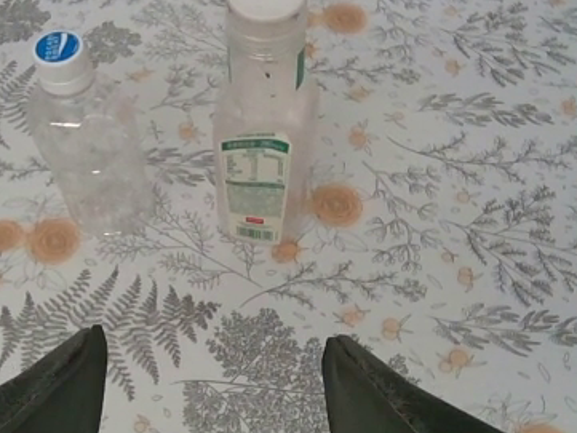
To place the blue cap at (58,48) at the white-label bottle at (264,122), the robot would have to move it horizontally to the right in the image.
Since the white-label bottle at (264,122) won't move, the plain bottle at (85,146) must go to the right in the image to meet it.
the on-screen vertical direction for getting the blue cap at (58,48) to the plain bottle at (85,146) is down
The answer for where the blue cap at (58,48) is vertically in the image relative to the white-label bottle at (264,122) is up.
